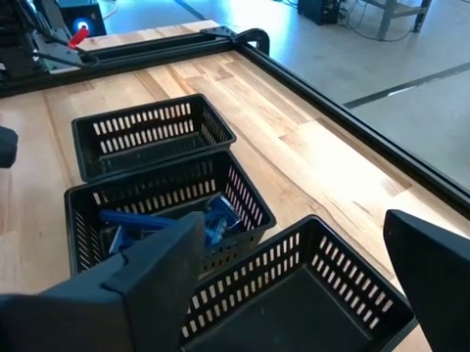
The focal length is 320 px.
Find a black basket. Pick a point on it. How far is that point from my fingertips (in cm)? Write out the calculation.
Where the fingertips would meet: at (302, 228), depth ~ 10.9 cm
Black basket: at (128, 138), depth ~ 39.3 cm
Ahead = object depth - fingertip depth = 39.3 - 10.9 = 28.4 cm
Right of the fingertips ~ -18.8 cm
Down from the fingertips ~ -6.2 cm
Straight-line distance = sqrt(ahead**2 + right**2 + down**2) = sqrt(28.4**2 + (-18.8)**2 + (-6.2)**2) = 34.6 cm
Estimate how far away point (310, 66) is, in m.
2.577
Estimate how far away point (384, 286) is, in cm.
23.2
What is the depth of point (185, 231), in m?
0.088
